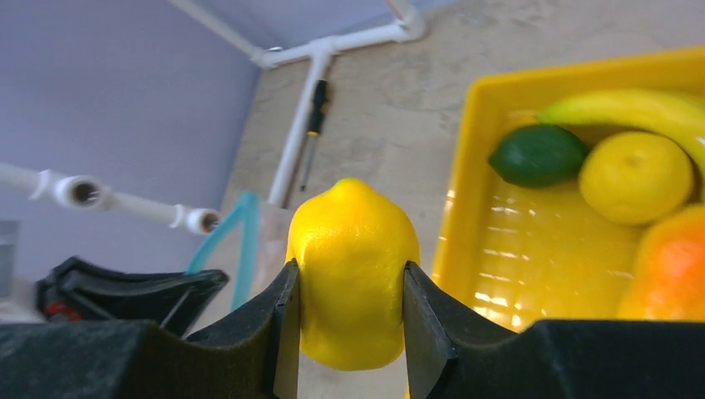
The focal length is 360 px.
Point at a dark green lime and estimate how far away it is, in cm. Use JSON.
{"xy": [537, 158], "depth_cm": 34.4}
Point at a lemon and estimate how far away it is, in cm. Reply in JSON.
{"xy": [353, 241], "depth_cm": 13.2}
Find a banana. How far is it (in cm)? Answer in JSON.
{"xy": [662, 112], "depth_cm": 28.2}
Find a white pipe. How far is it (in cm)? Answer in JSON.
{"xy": [79, 193], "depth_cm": 38.0}
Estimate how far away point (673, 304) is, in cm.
26.3
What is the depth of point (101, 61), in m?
0.605
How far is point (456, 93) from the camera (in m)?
0.486
